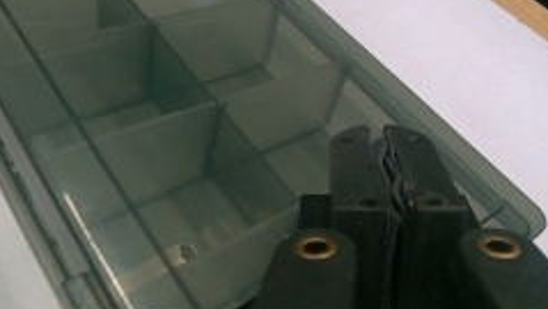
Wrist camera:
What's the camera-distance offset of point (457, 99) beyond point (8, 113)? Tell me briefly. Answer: 4.8 in more distance.
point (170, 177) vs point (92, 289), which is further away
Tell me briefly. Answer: Probably point (170, 177).
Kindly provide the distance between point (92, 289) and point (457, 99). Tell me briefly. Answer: 8.7 in
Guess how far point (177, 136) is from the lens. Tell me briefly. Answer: The depth is 6.7 in.
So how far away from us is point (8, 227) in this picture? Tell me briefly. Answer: I'd say 6.9 in.
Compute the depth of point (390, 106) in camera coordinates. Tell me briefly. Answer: That's 7.6 in.
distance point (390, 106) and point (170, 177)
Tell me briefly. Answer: Around 3.5 in, point to point.
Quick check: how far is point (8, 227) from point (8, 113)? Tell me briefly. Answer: Estimated: 1.8 in.
